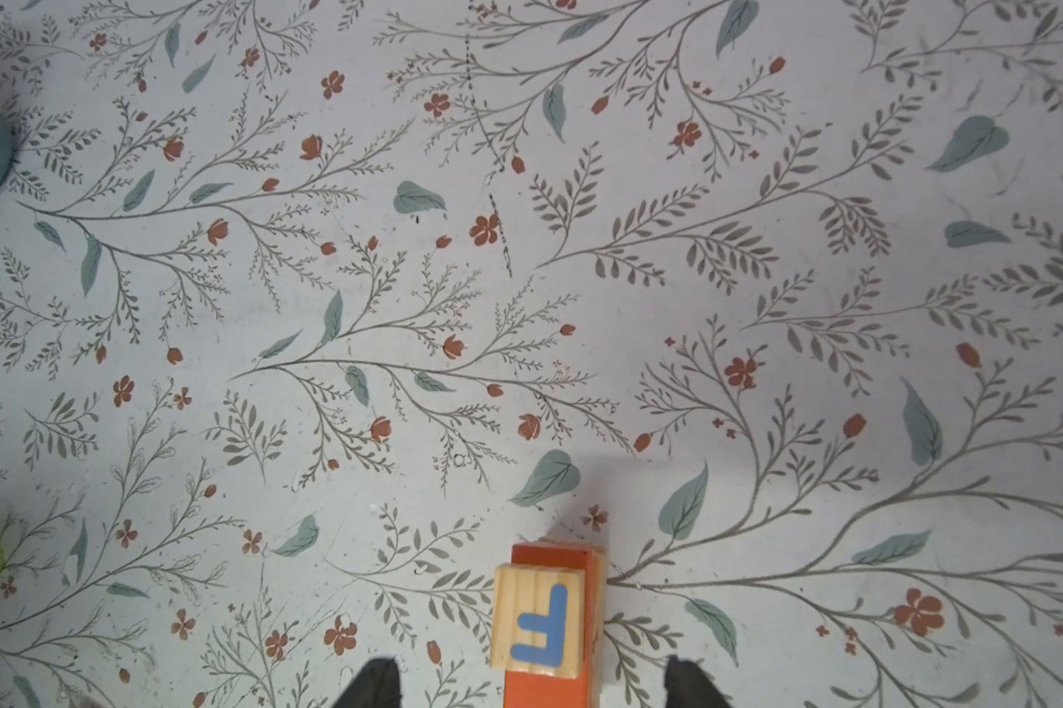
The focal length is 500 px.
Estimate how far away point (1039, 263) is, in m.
0.198
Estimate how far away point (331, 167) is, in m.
0.290
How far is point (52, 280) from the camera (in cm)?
32.7
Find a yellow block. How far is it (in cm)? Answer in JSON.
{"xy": [524, 582], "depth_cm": 16.2}
